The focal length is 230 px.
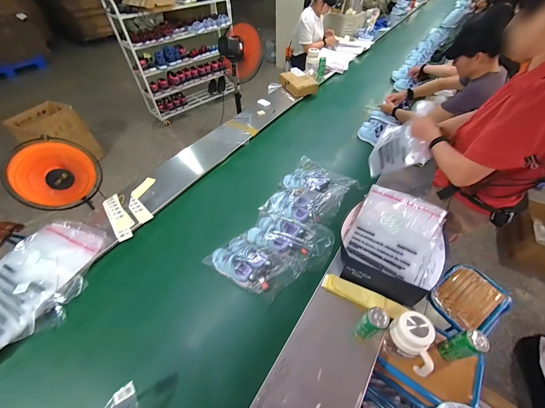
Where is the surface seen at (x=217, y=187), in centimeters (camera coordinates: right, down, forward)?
(-28.6, -8.7, 121.5)

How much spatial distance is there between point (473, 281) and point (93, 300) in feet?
4.950

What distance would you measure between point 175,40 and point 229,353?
2.578 meters

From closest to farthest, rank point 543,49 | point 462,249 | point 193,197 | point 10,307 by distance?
point 543,49, point 10,307, point 193,197, point 462,249

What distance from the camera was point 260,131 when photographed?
1439 mm

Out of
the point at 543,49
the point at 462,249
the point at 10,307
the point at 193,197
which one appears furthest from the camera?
the point at 462,249

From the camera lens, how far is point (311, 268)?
86.0 cm

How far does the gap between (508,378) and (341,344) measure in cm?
110.3

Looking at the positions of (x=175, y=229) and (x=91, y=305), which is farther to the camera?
(x=175, y=229)

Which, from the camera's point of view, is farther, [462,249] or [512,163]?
[462,249]

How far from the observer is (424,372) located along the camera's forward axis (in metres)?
0.627

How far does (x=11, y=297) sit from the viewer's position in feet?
2.509

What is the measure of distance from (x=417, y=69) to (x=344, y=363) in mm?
1868

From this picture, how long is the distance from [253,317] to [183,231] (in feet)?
1.716

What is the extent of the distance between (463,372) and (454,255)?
3.196 feet

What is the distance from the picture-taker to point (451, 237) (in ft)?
3.299

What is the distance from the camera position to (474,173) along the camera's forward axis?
67.1 centimetres

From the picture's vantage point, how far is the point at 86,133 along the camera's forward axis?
6.596 ft

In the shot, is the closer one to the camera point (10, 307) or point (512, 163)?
point (512, 163)

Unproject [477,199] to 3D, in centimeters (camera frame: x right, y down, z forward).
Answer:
(68.6, -1.6, 78.3)

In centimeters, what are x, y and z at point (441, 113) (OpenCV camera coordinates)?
(76.3, -41.1, 105.5)

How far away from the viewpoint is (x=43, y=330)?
73.6 centimetres

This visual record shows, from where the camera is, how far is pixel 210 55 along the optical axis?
2.459 metres
